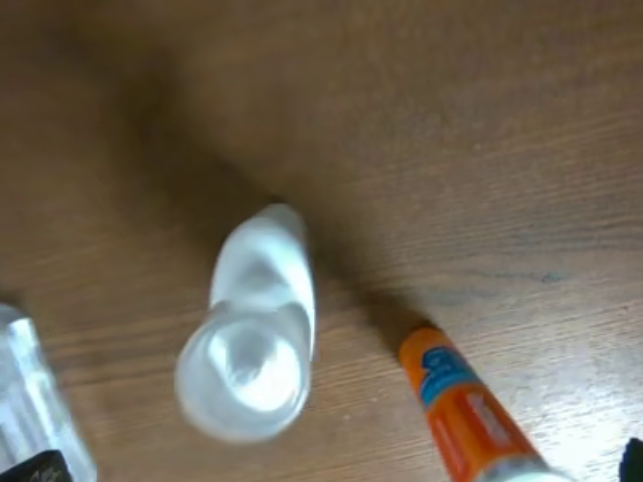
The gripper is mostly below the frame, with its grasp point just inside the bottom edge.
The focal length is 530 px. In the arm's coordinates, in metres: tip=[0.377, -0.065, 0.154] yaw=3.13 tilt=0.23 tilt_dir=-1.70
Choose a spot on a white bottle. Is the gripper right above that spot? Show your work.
White bottle: pixel (247, 337)
Where the gripper would land: (317, 291)
Gap right in the picture ~ -0.020 m
Gap up in the picture ~ 0.012 m (measured parallel to the ground, though from here the point appears below the landing spot)
Picture right, in the arm's axes = (cos(yaw), sin(yaw)) = (cos(3.13), sin(3.13)) = (-1.000, 0.012)
Picture up, in the arm's axes = (-sin(yaw), cos(yaw)) = (-0.012, -1.000)
Move = gap right * picture right + gap up * picture up = -0.020 * (-1.000, 0.012) + 0.012 * (-0.012, -1.000) = (0.020, -0.012) m
Goal = tip + move = (0.377, -0.065) + (0.020, -0.012) = (0.397, -0.077) m
Distance to move = sqrt(0.020**2 + (-0.012)**2) = 0.023 m
Lined up (within 0.02 m)? 0.023 >= 0.02, so no
